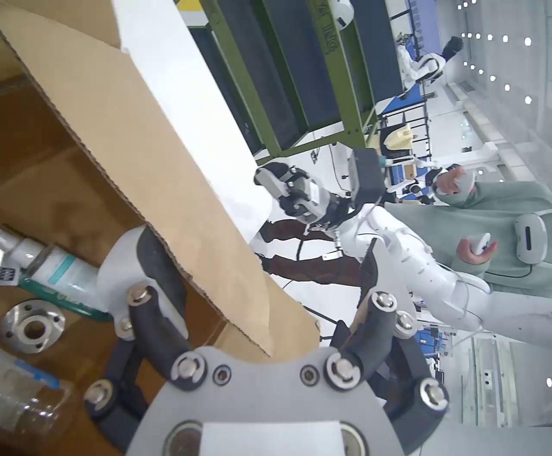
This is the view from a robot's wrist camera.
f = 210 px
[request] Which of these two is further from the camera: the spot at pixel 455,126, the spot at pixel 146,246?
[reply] The spot at pixel 455,126
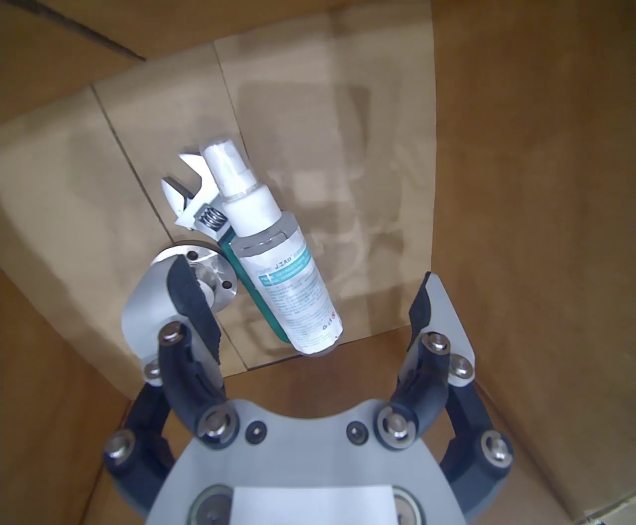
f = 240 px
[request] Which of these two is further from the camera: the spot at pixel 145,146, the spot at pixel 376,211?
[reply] The spot at pixel 376,211
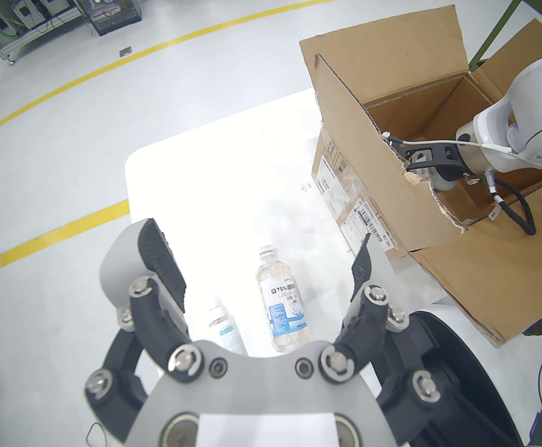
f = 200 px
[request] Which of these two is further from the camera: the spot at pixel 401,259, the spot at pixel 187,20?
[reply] The spot at pixel 187,20
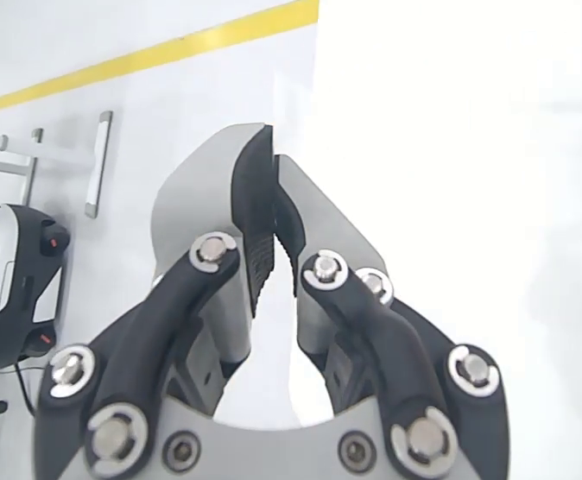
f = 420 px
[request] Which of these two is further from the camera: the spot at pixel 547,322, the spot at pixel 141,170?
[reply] The spot at pixel 141,170
